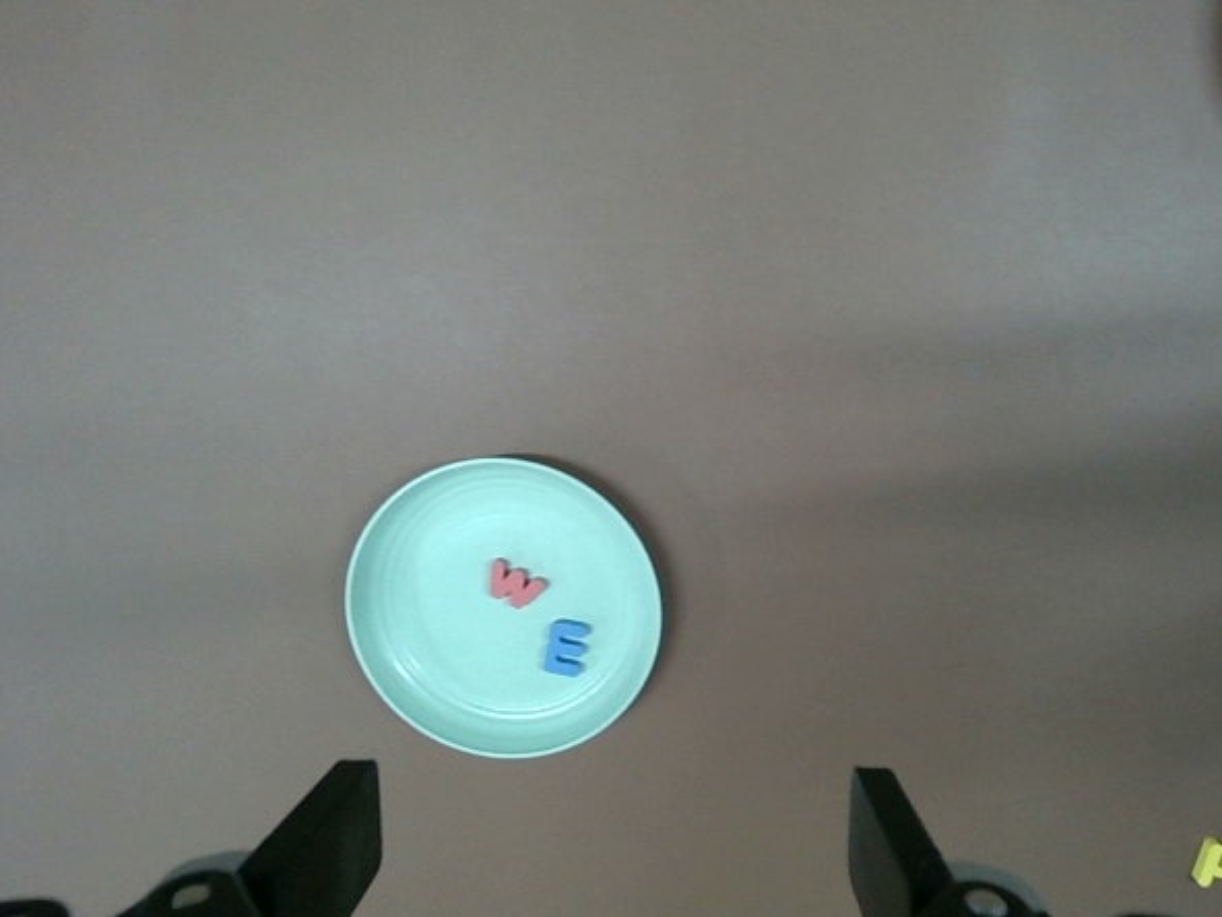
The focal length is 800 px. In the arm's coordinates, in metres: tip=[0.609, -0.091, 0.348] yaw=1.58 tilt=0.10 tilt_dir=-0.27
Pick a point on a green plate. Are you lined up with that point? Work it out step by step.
Green plate: pixel (502, 597)
Spot straight below the gripper: (665, 502)
Error right in the image ≈ -0.107 m
Error up in the image ≈ -0.061 m
Image right, in the arm's axes = (cos(yaw), sin(yaw)) = (cos(1.58), sin(1.58)) = (-0.009, 1.000)
Image up, in the arm's axes = (-sin(yaw), cos(yaw)) = (-1.000, -0.009)
Move = error right × image right + error up × image up = -0.107 × (-0.009, 1.000) + (-0.061) × (-1.000, -0.009) = (0.062, -0.106) m
New position = tip + move = (0.609, -0.091) + (0.062, -0.106) = (0.671, -0.197) m
Length of the move = √(0.062² + (-0.106)²) = 0.123 m
Lined up (within 0.02 m)? 0.123 ≥ 0.02, so no
